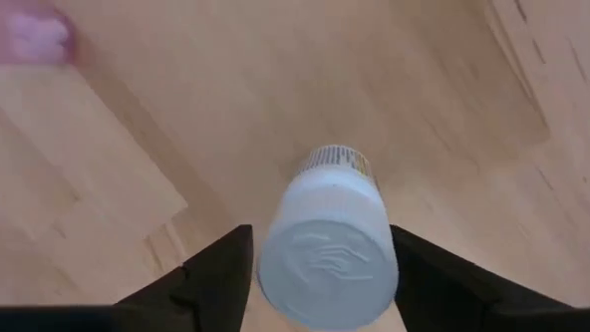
What is the fingertip distance to the small white bottle near <327, 264> in millimetres? No need to be exact. Answer: 31
